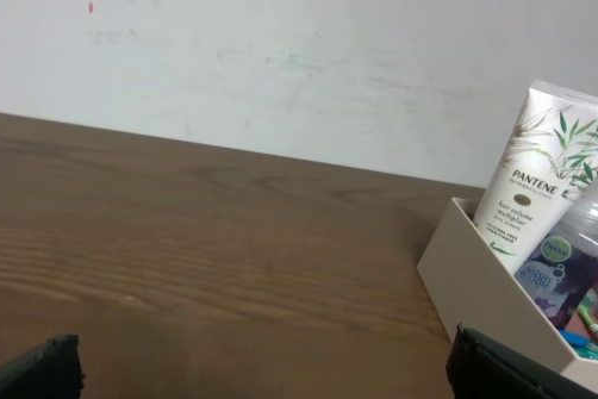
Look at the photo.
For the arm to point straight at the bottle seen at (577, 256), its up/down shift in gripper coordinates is 107 millimetres down.
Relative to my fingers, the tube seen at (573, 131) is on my right.
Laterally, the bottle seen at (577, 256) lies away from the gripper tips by 278 millimetres to the right.
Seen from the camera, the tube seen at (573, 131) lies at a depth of 283 millimetres.
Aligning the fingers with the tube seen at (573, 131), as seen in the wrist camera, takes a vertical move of 3 millimetres up.
